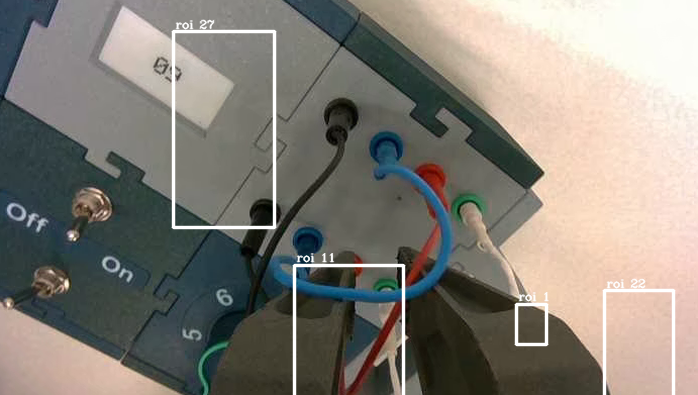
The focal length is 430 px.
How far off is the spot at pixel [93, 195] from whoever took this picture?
188 millimeters
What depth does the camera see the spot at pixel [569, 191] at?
275 millimeters
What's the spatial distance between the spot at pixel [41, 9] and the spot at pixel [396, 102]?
137 millimeters
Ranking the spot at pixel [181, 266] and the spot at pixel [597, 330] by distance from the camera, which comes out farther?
The spot at pixel [597, 330]
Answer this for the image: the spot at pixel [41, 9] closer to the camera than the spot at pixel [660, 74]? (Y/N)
Y
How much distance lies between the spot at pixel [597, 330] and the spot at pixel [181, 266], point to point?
305 millimeters
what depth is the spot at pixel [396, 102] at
168 millimeters
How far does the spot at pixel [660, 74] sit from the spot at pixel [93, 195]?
303 millimeters
